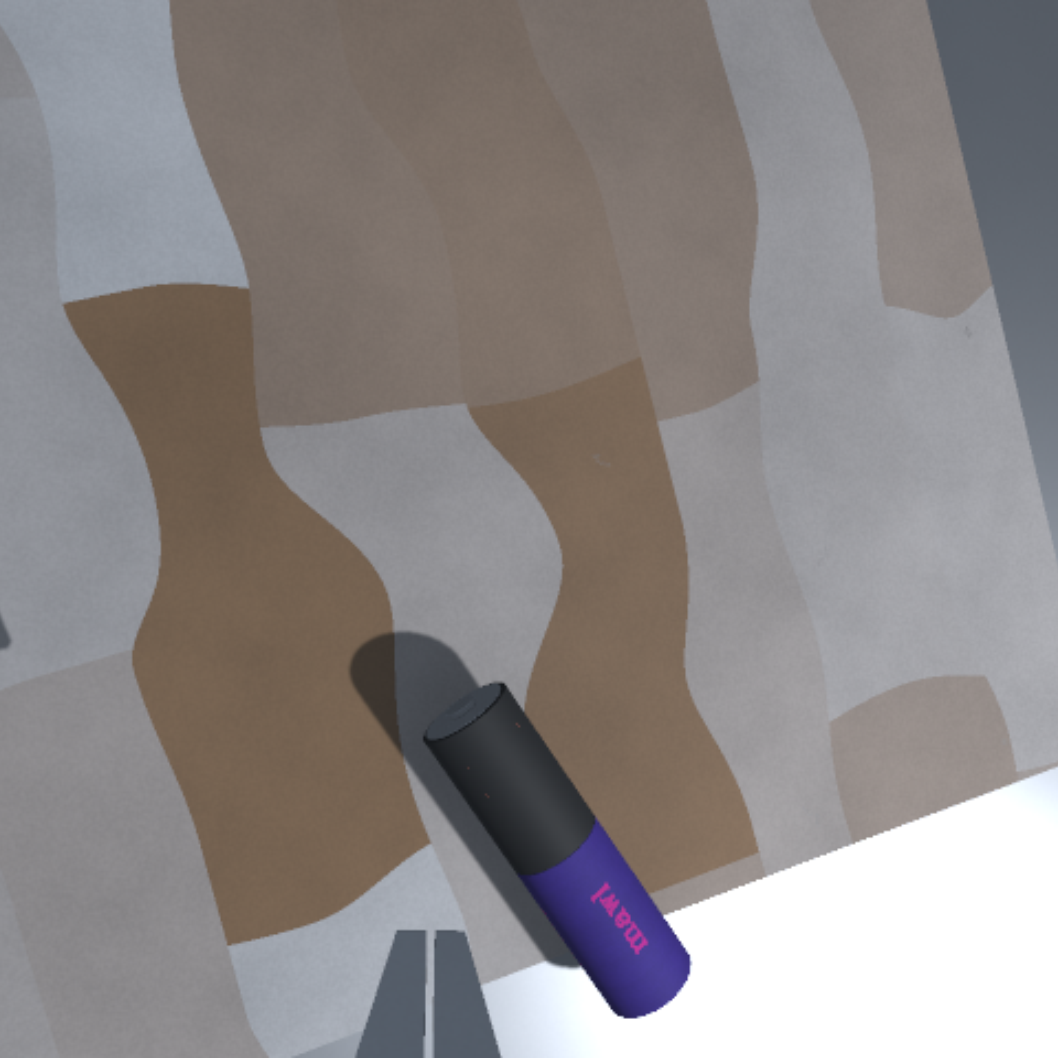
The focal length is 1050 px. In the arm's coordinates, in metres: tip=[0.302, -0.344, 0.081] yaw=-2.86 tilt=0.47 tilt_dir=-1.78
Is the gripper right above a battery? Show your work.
Battery: pixel (558, 849)
Going straight down, the gripper lands at: (358, 832)
Offset right in the picture ~ 0.034 m
Offset up in the picture ~ 0.001 m
Picture right, in the arm's axes = (cos(yaw), sin(yaw)) = (cos(-2.86), sin(-2.86)) = (-0.961, -0.278)
Picture up, in the arm's axes = (-sin(yaw), cos(yaw)) = (0.278, -0.961)
Move = offset right * picture right + offset up * picture up = 0.034 * (-0.961, -0.278) + 0.001 * (0.278, -0.961) = (-0.032, -0.010) m
Target = tip + move = (0.302, -0.344) + (-0.032, -0.010) = (0.270, -0.354) m
Distance to move = sqrt((-0.032)**2 + (-0.010)**2) = 0.034 m
Lined up (within 0.02 m)? 0.034 >= 0.02, so no
